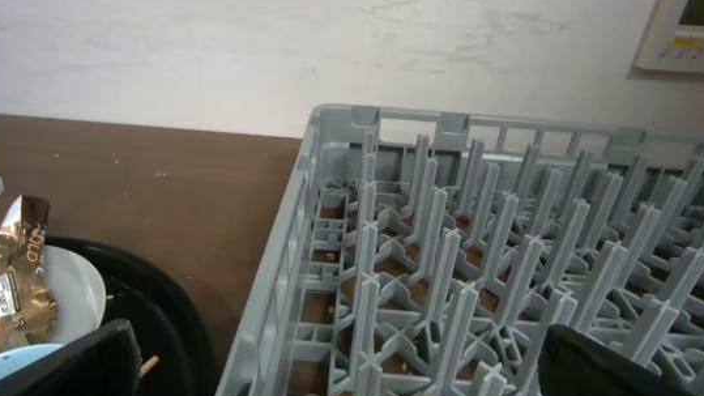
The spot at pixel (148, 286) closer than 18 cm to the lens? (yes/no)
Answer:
no
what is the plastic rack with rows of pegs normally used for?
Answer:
it's normally used to hold plates and other dishes upright for washing or drying.
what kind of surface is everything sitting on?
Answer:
a brown tabletop
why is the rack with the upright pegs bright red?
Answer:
it isn't red, the rack with the pegs is grey.
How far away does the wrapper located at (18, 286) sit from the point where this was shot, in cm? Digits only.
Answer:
28.7
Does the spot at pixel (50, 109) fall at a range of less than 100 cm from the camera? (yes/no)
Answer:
yes
